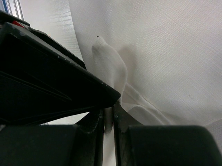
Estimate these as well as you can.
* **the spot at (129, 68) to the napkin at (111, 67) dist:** 1.9 centimetres
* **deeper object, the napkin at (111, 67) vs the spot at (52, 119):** the napkin at (111, 67)
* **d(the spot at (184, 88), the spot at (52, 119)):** 9.9 centimetres
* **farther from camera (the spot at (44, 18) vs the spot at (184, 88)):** the spot at (44, 18)
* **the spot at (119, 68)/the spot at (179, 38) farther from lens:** the spot at (119, 68)
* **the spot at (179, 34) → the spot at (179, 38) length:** 0.3 centimetres
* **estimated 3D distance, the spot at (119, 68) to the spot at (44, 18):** 15.1 centimetres
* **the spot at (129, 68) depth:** 13.1 centimetres
